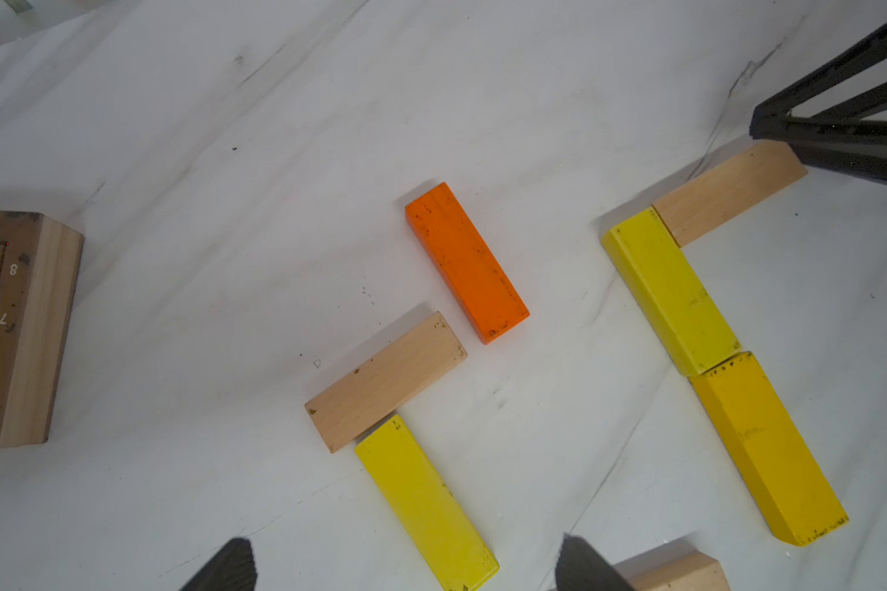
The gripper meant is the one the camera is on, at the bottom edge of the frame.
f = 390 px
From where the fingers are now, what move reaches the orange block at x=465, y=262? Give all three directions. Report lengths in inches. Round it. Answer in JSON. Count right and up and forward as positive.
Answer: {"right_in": 1, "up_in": 1, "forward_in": 6}
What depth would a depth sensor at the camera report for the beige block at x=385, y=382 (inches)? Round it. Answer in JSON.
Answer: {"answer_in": 8}
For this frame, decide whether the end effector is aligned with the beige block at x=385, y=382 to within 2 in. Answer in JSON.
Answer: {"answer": true}
